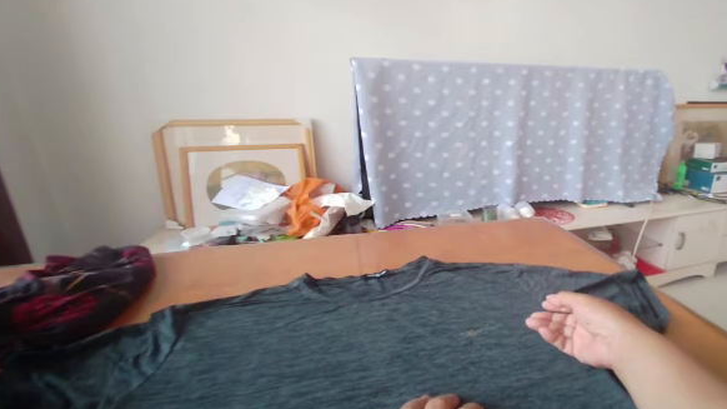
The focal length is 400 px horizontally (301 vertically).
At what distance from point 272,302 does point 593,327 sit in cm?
45.3

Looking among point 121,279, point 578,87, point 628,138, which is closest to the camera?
point 121,279

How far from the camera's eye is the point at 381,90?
1267mm

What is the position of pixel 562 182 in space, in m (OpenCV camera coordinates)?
(0.815, -0.110, 1.500)

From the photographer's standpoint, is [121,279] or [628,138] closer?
[121,279]

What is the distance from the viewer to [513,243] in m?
0.78

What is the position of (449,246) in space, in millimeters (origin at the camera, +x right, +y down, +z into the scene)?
(176, 112, 805)

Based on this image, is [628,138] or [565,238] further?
[628,138]

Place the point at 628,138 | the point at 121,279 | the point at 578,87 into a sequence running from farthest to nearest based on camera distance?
the point at 628,138, the point at 578,87, the point at 121,279

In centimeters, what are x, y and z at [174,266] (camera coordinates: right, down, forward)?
(-31.8, 13.8, 86.0)

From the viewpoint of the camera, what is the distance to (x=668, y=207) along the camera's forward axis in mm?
1538

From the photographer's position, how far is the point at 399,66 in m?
1.24

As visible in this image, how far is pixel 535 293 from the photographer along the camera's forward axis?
58.7 cm

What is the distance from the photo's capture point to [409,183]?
1.47 metres

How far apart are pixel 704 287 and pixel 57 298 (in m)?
2.40

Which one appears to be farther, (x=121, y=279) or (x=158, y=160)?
(x=158, y=160)

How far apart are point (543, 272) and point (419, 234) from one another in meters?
0.32

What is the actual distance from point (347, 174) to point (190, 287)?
934 mm

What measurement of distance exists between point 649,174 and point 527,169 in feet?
2.18

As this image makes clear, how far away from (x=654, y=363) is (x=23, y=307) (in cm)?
75.1

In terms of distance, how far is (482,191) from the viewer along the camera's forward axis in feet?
4.88

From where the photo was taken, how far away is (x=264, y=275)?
0.77 meters

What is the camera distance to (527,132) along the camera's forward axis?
4.462ft
